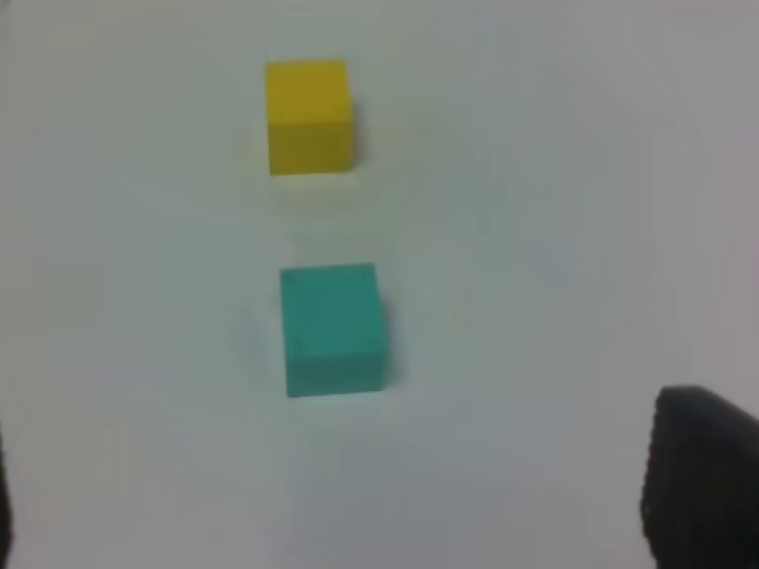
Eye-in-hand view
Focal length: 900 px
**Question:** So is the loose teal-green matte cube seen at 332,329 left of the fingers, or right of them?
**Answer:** right

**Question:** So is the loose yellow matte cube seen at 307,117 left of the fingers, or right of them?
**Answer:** right

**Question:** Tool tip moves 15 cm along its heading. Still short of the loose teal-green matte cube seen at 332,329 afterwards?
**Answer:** yep

